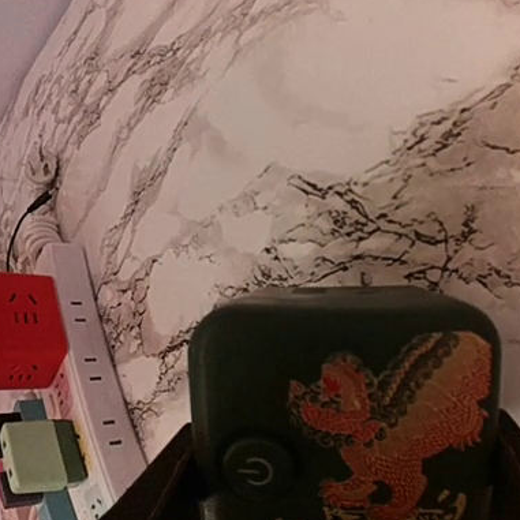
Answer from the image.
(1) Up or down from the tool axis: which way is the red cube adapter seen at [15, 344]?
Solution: down
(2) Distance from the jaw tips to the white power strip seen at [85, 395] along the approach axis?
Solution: around 10.3 centimetres
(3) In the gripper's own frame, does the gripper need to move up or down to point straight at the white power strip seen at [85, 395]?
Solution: down
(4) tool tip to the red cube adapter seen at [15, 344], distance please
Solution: around 22.5 centimetres
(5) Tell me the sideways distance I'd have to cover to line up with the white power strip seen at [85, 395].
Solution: left 14.4 centimetres
